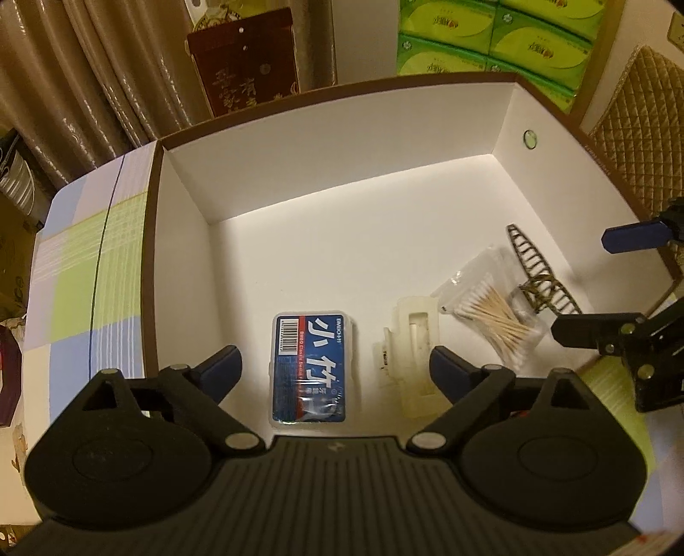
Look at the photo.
The blue dental floss case near [312, 370] lies at a distance from the checked tabletop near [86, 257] of about 30 cm.
The blue dental floss case has a width of 5 cm.
